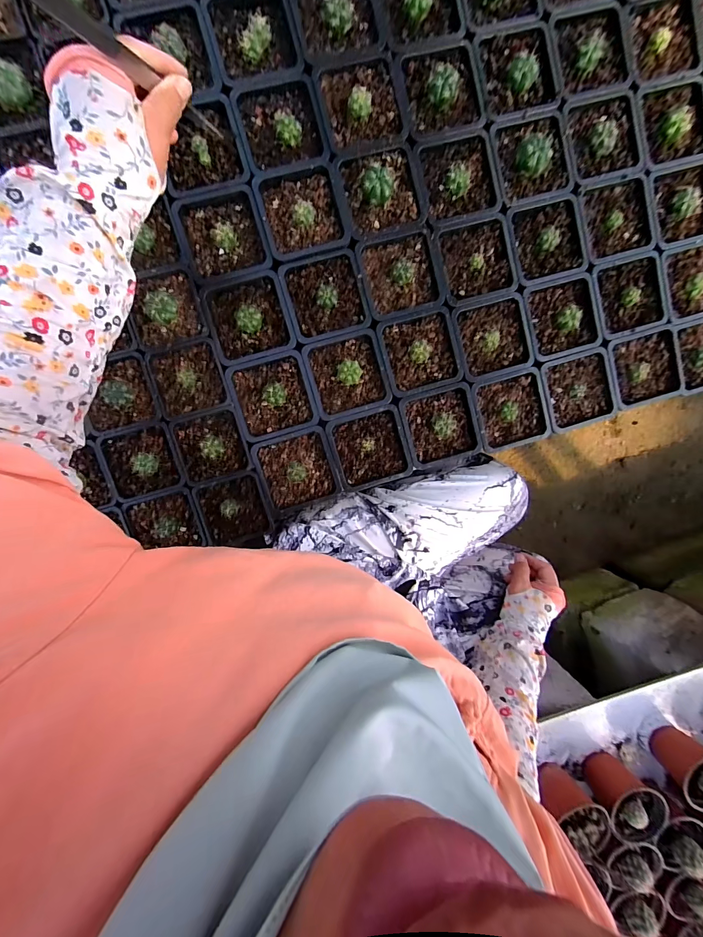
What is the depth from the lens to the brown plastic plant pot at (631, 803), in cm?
58.4
